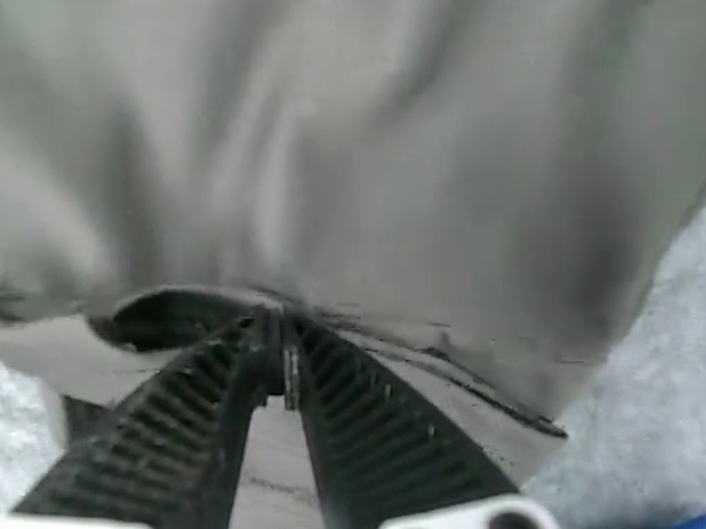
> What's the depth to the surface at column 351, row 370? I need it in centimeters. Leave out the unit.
11.1
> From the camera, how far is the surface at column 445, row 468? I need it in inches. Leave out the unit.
3.6
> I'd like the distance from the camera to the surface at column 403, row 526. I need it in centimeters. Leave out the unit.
7.8
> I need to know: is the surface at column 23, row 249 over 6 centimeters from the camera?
Yes.
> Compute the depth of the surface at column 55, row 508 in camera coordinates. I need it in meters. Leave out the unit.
0.080
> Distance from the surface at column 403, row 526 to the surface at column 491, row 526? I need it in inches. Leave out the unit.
0.4
